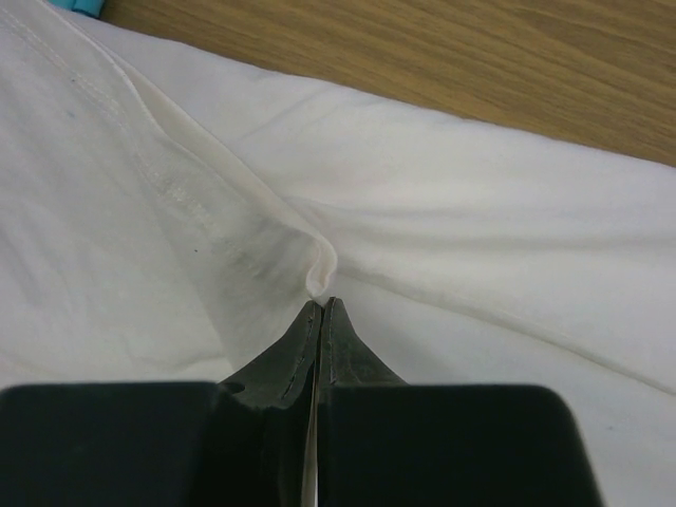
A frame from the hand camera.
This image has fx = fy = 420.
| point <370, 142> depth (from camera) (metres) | 0.190 |
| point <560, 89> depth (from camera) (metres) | 0.198 |
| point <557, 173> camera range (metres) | 0.180 |
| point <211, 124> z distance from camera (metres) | 0.199 |
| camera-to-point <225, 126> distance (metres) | 0.198 |
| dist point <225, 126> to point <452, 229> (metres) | 0.116 |
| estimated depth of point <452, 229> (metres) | 0.182 |
